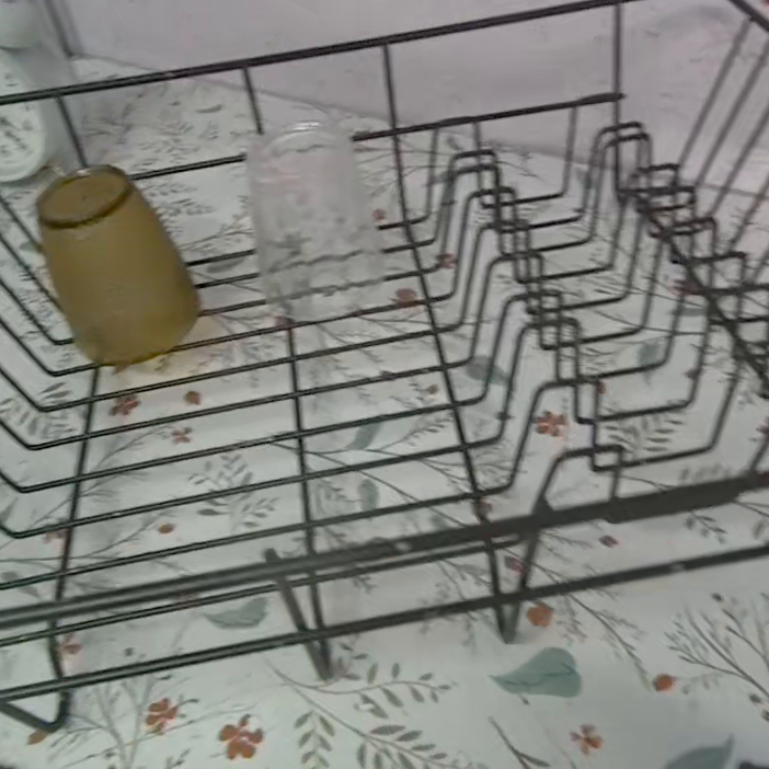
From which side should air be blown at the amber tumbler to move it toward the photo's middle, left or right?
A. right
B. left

B

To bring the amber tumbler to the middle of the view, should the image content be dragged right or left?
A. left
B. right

B

